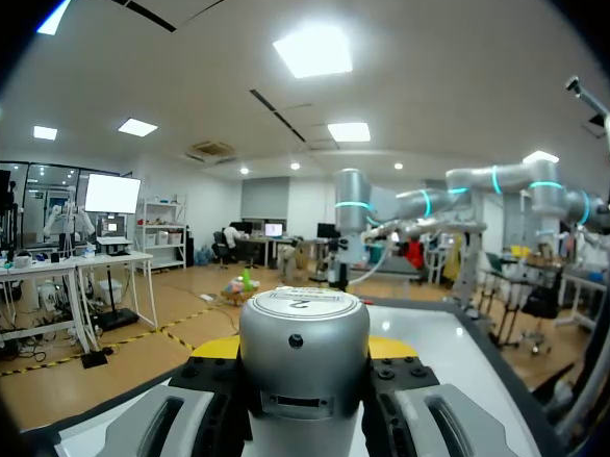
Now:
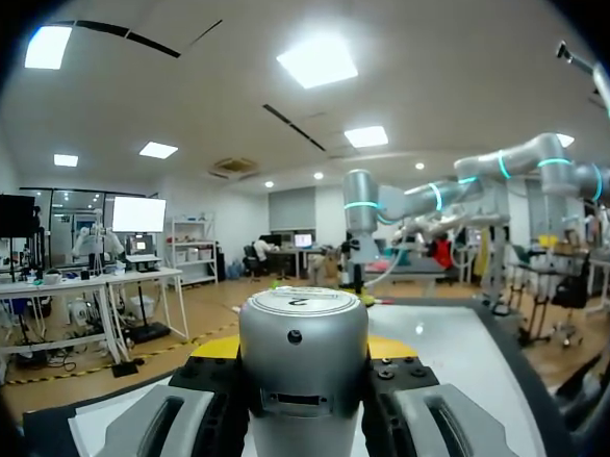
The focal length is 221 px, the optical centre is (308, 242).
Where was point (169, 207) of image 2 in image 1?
[142, 188]
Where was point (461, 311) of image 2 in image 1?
[442, 315]
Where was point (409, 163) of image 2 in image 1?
[388, 163]
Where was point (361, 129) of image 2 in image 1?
[345, 124]
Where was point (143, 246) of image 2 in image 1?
[114, 227]
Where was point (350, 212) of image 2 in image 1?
[341, 211]
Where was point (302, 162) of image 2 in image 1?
[280, 152]
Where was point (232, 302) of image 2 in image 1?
[200, 289]
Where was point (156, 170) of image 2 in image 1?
[133, 148]
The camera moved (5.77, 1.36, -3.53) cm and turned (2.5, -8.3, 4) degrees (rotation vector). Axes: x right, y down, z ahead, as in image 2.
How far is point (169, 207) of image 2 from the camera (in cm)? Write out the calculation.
Same point in image 1: (142, 188)
Lens distortion: too large to triangulate
Depth by eye ≈ 418.6 cm
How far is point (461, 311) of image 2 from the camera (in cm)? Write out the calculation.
Same point in image 1: (442, 315)
Lens distortion: too large to triangulate
Depth by eye ≈ 58.1 cm
